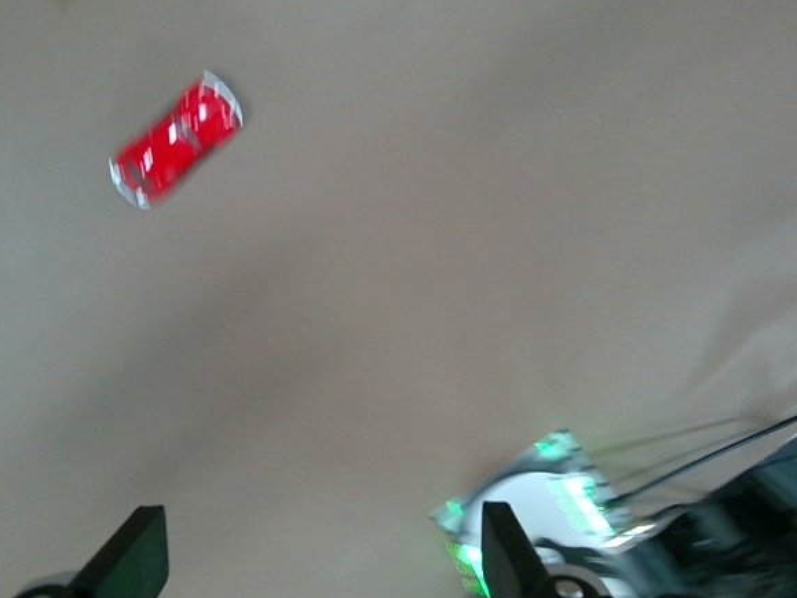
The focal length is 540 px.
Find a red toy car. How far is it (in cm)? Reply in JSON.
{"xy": [205, 119], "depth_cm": 42.8}
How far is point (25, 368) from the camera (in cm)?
49.3
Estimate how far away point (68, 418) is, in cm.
52.0
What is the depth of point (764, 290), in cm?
60.4
